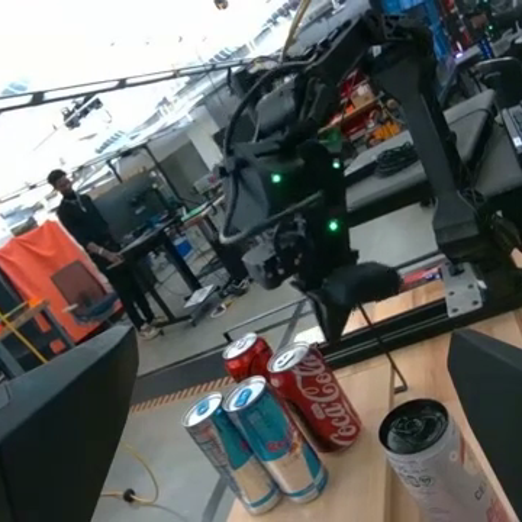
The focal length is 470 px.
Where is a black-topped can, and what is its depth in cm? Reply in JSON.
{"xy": [429, 456], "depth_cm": 32.3}
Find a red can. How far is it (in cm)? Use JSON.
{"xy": [303, 382], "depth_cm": 51.3}
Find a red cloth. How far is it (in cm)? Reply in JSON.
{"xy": [42, 251], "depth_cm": 477.1}
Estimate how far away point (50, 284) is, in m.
4.770
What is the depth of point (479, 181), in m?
0.957
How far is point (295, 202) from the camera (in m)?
0.429
